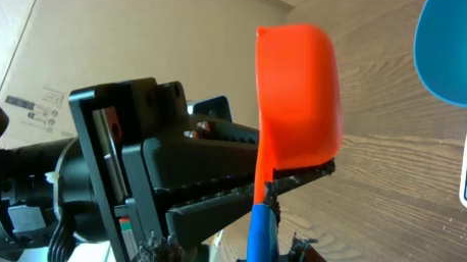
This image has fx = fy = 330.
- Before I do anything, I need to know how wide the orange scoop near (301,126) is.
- 3.0 centimeters
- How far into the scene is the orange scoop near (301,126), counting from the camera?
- 11.9 centimeters
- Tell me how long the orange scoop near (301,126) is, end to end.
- 5.5 centimeters
